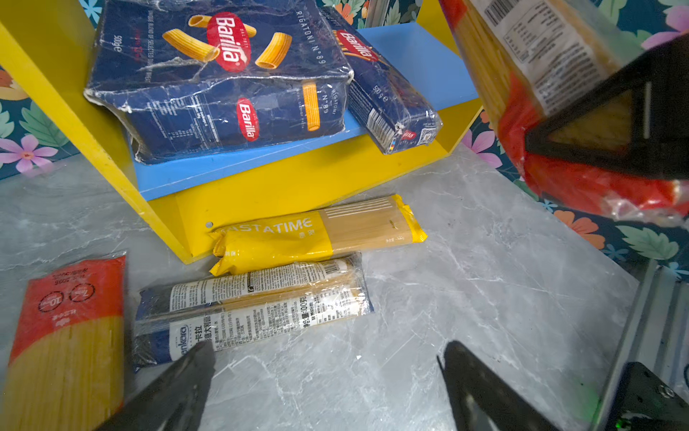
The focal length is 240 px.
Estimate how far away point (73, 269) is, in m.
0.279
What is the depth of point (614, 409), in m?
0.299
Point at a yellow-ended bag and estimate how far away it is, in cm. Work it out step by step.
Pixel: (317, 235)
Edges: (214, 253), (414, 217)
Apparent size = sqrt((414 - 214)**2 + (253 - 217)**2) = 203 px
Physical size ~ 28.9 cm
Depth = focal length * physical size / apparent size = 240 * 28.9 / 203 = 34.2 cm
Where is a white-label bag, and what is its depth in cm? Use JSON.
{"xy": [253, 310], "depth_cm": 27.4}
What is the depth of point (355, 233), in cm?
34.1
